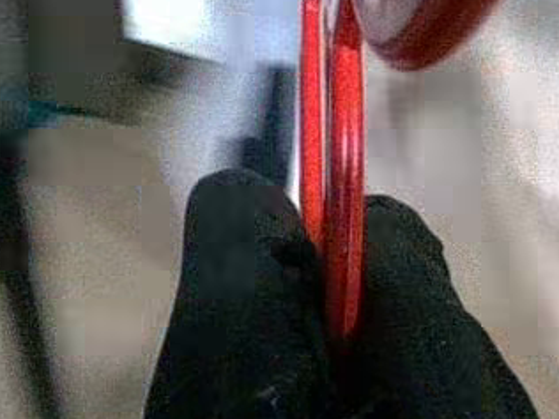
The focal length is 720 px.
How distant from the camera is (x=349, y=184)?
7.6 cm

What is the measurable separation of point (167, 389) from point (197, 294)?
1.0 cm

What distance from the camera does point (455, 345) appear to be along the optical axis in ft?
0.22

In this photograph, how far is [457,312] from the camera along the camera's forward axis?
7.2cm

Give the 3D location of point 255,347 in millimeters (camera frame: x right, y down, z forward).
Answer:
(-2, 12, 63)

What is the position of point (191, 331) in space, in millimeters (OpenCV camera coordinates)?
(-8, 11, 66)

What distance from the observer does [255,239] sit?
7.4 centimetres

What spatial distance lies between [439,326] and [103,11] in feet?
3.28

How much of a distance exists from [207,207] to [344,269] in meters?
0.02

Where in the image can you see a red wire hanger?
(328,52)

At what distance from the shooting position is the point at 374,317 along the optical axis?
0.231ft

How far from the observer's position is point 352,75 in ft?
0.25

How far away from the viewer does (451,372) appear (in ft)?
0.21

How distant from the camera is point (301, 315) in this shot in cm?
6.7
